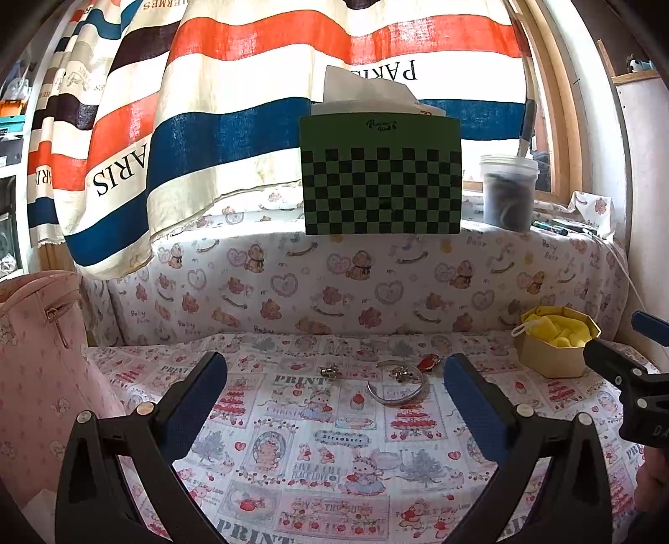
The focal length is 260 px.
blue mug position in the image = Blue mug not found.
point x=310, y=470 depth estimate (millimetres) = 150
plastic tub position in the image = x=508, y=193
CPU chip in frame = Nope.
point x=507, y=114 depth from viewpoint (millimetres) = 245
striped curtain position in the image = x=251, y=84
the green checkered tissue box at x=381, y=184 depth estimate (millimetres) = 249
